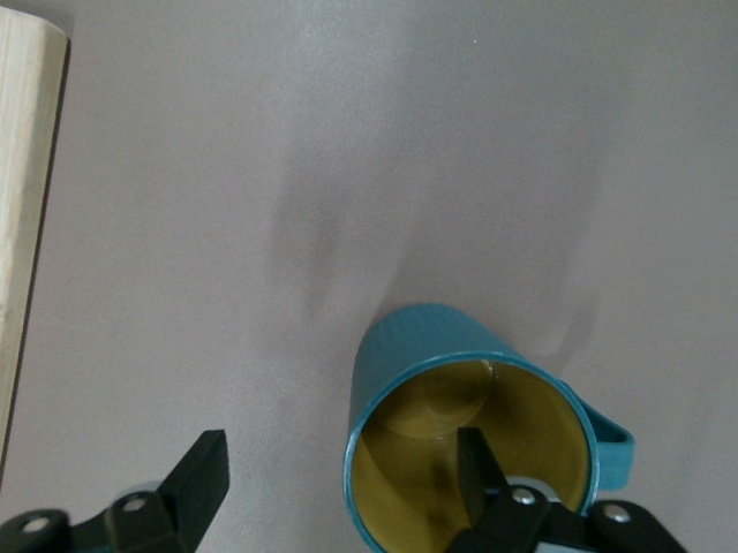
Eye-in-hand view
The depth of the side handle near (617, 445) is 6.1 inches.
The range from the camera to the cup near (429, 346) is 6.0 inches.
Between point (0, 298) and point (200, 468), the one more in the foreground is point (200, 468).
Measured from the camera, point (492, 128) is 8.6 inches away.
The camera sees point (648, 254) at a depth of 9.0 inches.
